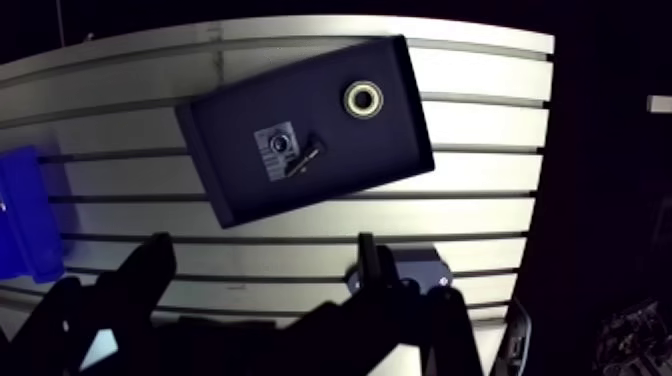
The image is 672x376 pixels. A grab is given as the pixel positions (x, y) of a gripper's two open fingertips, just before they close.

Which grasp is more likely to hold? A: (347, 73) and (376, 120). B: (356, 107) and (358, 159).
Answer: A

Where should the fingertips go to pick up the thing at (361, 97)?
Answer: [[337, 114], [386, 80]]

